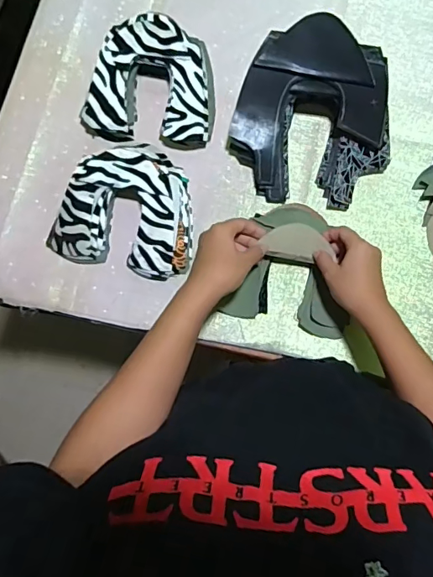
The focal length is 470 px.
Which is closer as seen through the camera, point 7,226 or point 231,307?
point 231,307

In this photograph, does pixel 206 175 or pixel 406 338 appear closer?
pixel 406 338

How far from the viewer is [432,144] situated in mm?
589

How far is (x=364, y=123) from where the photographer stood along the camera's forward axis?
1.810 feet

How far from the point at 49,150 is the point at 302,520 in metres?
0.592

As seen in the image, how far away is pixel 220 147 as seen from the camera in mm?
642

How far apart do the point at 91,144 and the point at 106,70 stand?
0.099 m

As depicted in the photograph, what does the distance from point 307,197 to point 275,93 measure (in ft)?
0.446

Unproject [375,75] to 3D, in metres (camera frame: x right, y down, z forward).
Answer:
(0.188, -0.251, 0.521)

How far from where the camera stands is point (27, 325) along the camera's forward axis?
1.444m

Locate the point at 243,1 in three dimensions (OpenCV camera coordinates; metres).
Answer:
(0.043, -0.417, 0.666)

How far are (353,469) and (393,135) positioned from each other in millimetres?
507

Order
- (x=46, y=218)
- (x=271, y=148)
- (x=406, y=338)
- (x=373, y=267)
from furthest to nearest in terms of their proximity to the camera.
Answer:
(x=46, y=218) > (x=271, y=148) > (x=373, y=267) > (x=406, y=338)

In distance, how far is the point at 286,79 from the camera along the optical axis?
1.811ft

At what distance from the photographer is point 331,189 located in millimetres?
588

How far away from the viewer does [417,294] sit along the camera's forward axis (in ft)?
1.872

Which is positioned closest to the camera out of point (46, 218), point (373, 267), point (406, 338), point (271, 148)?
point (406, 338)

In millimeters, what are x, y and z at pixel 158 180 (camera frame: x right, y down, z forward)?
(-67, -135, 592)

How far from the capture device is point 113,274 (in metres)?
0.631

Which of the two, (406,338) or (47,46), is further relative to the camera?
(47,46)

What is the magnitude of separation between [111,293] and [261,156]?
0.847 feet

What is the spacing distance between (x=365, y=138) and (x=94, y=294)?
0.395 m

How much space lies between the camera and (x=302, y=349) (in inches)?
22.79
